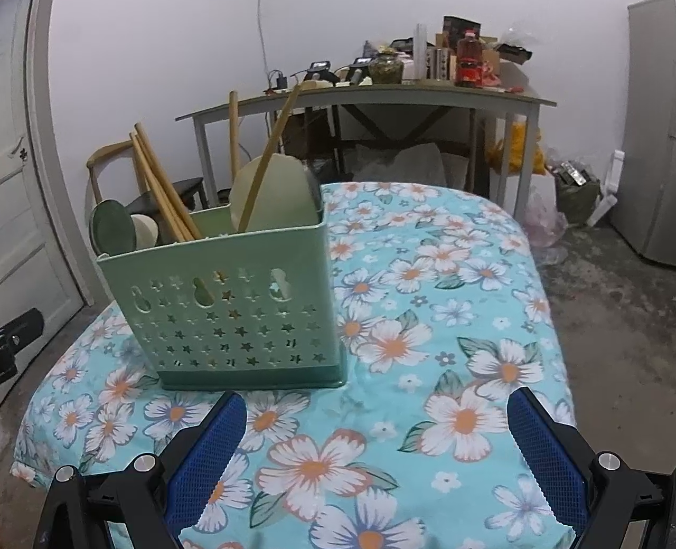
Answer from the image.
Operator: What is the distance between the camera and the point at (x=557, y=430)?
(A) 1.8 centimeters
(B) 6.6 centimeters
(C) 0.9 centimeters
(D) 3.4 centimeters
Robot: B
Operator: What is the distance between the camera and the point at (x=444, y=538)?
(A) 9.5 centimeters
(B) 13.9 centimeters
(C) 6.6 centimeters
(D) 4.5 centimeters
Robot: B
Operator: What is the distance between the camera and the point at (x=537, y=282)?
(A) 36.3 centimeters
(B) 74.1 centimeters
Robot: A
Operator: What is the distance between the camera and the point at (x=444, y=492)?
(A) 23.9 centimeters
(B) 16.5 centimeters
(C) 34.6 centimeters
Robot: B
